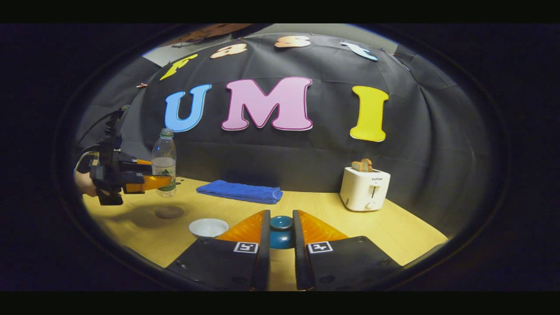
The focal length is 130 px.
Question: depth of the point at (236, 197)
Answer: Roughly 0.462 meters

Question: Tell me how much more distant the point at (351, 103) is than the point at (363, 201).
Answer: Roughly 0.082 meters

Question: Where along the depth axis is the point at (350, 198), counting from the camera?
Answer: Roughly 0.366 meters

